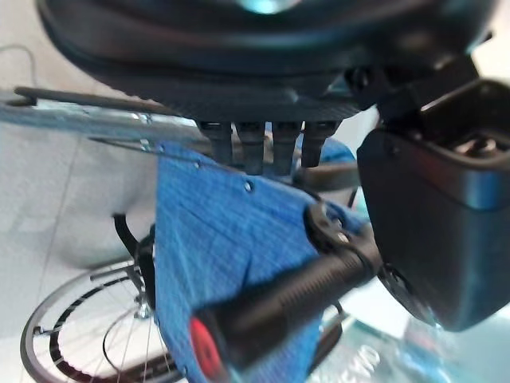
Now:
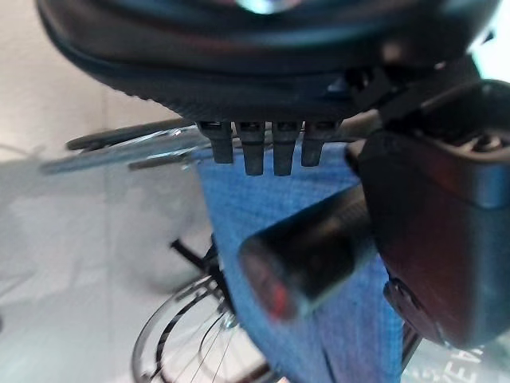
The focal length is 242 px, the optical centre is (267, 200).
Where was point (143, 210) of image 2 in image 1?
[94, 175]
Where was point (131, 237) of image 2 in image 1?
[71, 199]
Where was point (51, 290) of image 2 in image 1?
out of view
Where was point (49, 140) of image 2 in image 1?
[14, 70]
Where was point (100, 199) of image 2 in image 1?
[49, 149]
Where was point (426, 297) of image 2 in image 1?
on the gripper
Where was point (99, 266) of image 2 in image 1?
[22, 220]
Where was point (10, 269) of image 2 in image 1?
out of view
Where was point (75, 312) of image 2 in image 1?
out of view
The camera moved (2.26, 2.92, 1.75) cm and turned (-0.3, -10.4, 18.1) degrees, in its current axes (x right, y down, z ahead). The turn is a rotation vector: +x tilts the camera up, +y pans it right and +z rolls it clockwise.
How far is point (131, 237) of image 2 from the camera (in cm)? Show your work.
In image 1: (71, 199)
Lens distortion: small
Without the rotation = (71, 199) rotated by (0.3, 10.4, -18.1) degrees = (142, 246)
Disparity in x = 142 − 131 = 11 px
Pixels from centre = 142 − 267 = -125 px
Depth = (focal length × move right − pixels from centre × move ahead) ÷ disparity = (242 × 2.26 − (-125) × 1.75) ÷ 11 = (546.92 − (-218.75)) ÷ 11 = 765.67 ÷ 11 = 69.6 cm
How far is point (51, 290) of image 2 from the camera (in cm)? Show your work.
In image 1: out of view, so can't triangulate
Depth by eye ≈ 59.4 cm
